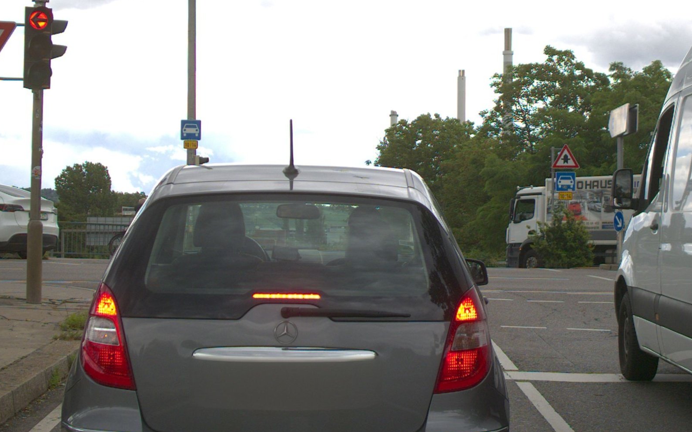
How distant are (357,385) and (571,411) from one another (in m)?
4.76

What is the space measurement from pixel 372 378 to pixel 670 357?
17.8ft

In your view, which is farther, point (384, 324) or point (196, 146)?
point (196, 146)

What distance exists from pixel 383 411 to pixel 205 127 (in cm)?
3882

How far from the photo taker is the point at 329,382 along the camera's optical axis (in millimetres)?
5580

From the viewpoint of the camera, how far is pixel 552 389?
437 inches

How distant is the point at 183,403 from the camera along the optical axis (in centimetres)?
551

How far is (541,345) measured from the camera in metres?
14.2

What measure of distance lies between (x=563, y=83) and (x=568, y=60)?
1.71m

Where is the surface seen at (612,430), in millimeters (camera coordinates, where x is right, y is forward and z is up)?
(1666, 9311, -1336)

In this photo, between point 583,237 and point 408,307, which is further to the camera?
point 583,237

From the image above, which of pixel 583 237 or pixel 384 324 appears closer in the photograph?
pixel 384 324

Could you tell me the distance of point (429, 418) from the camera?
18.1ft

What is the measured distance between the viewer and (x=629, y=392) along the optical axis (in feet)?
36.2

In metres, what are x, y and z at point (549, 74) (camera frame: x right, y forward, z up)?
(10.08, 73.67, 6.97)

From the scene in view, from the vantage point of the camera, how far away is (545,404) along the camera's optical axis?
1030 centimetres

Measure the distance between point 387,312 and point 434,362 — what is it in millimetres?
255

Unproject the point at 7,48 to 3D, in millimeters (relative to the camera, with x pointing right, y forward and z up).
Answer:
(-3534, 15582, 1734)

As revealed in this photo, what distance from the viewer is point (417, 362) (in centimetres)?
552

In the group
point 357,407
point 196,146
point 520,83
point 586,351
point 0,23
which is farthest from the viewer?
point 520,83

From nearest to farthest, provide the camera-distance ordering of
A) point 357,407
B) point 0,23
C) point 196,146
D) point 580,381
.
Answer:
point 357,407 → point 580,381 → point 0,23 → point 196,146

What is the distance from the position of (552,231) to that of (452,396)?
44785 mm

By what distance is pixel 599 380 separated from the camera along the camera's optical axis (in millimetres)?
11730
